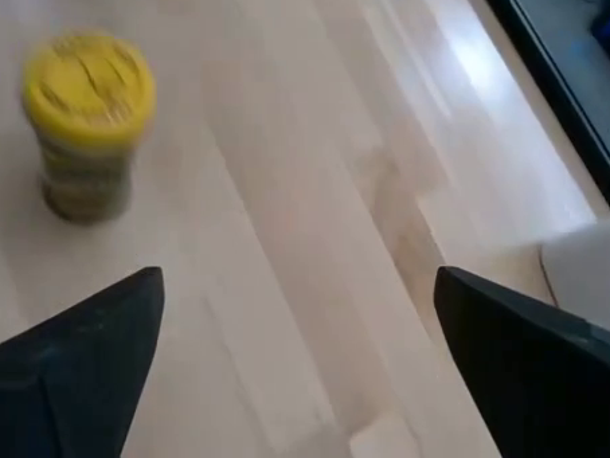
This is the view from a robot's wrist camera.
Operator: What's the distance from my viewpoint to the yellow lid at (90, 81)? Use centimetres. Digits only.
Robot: 16.5
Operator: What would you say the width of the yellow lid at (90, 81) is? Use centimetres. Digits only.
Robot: 4.6
